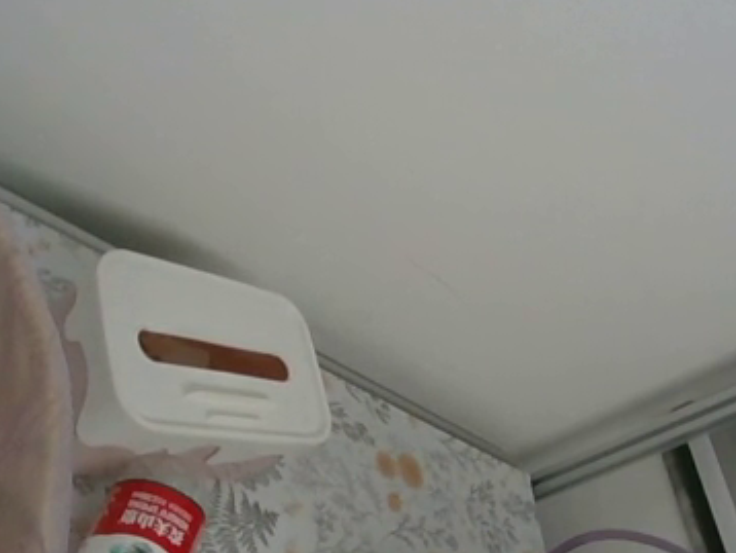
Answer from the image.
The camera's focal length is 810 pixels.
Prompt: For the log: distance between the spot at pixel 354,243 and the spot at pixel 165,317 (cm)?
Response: 24.3

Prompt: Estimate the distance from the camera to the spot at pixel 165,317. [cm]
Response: 52.8

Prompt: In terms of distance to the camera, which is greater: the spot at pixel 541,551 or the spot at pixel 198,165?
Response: spot at pixel 541,551

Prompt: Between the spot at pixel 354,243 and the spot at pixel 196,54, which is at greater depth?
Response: spot at pixel 354,243

